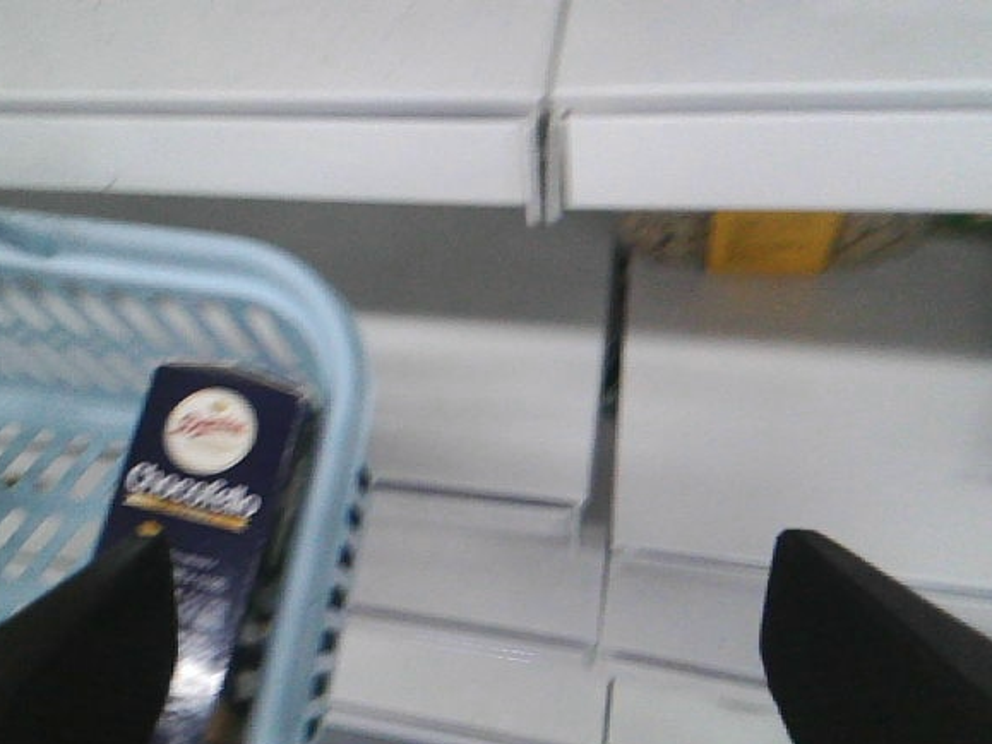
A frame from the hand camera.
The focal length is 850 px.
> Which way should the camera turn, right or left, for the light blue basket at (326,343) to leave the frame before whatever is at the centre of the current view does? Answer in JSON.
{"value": "right"}
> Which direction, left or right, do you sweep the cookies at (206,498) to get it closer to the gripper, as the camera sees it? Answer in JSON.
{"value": "right"}
